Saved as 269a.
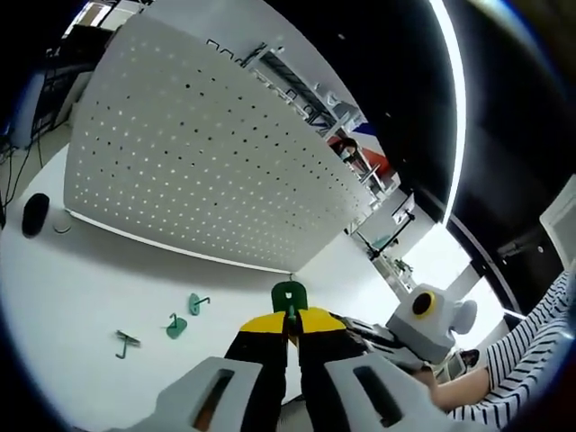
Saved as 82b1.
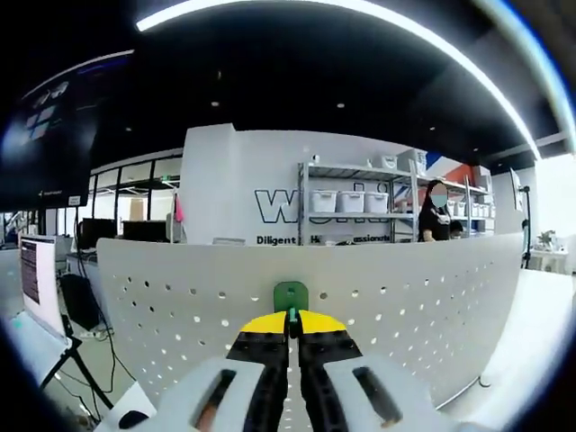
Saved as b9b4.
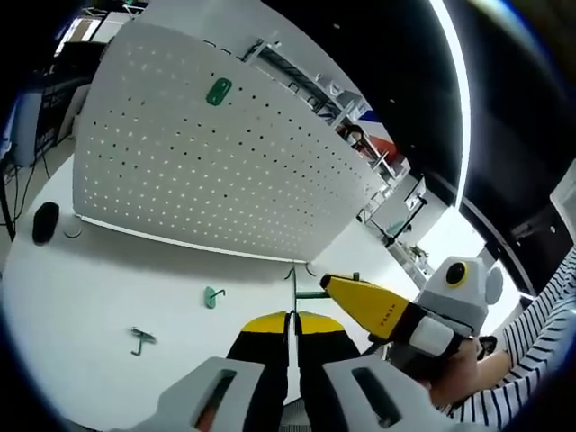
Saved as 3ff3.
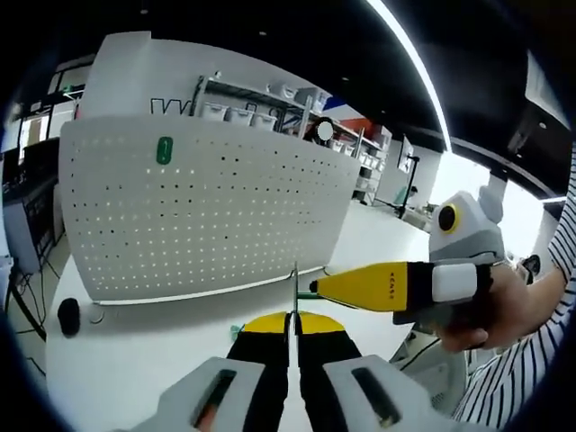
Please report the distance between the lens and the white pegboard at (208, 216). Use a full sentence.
The distance from the camera to the white pegboard at (208, 216) is 0.33 metres.
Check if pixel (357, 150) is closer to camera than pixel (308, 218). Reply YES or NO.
NO
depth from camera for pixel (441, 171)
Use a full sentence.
Measured from the camera, pixel (441, 171) is 3.97 metres away.
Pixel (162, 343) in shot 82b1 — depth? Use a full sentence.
Relative to the camera, pixel (162, 343) in shot 82b1 sits at a depth of 0.13 metres.
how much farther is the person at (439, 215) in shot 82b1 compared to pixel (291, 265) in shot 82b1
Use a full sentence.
Subtracting the depth of pixel (291, 265) in shot 82b1 from that of the person at (439, 215) in shot 82b1 gives 1.16 metres.
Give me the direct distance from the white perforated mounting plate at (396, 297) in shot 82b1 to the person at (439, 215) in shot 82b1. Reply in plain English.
Straight-line distance, the white perforated mounting plate at (396, 297) in shot 82b1 to the person at (439, 215) in shot 82b1: 1.69 metres.
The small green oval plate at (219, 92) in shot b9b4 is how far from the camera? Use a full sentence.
The distance between the lens and the small green oval plate at (219, 92) in shot b9b4 is 0.22 metres.
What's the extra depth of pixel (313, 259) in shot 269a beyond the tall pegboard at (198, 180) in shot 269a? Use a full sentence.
Along the optical axis, pixel (313, 259) in shot 269a lies beyond the tall pegboard at (198, 180) in shot 269a by 0.59 metres.
